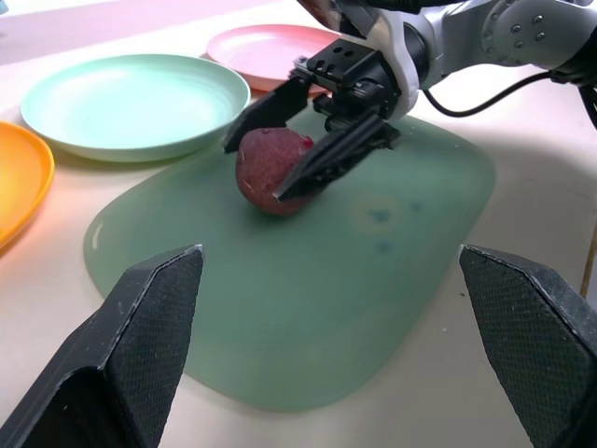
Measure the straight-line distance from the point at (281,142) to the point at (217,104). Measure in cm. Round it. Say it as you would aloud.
Seventeen centimetres
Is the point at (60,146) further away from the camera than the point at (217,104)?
No
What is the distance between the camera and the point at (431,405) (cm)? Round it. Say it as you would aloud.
Seventeen centimetres
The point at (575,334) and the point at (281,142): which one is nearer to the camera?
The point at (575,334)
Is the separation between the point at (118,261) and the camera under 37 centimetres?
Yes
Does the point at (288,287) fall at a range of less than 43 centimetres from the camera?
Yes
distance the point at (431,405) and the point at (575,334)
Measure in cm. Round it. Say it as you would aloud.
Twelve centimetres
